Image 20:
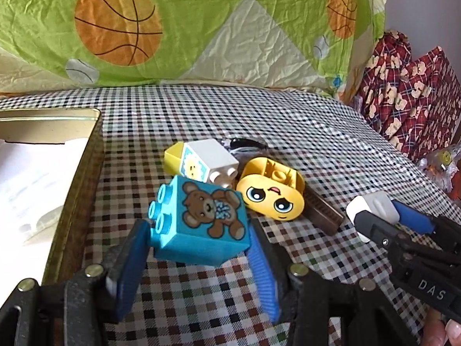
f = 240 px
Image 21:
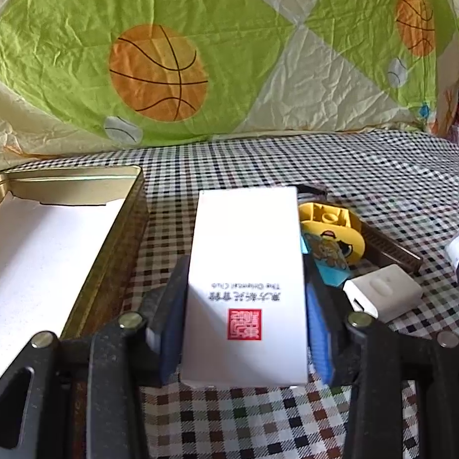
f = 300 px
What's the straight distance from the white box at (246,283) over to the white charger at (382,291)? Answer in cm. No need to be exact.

13 centimeters.

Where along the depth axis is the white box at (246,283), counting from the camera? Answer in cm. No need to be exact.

10 centimeters.

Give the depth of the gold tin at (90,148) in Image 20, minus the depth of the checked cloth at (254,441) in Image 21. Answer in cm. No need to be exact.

8 centimeters.

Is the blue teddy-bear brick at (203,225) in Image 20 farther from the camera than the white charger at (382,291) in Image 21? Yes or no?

No.

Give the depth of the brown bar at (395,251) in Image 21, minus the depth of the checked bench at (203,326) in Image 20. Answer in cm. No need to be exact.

11 centimeters.

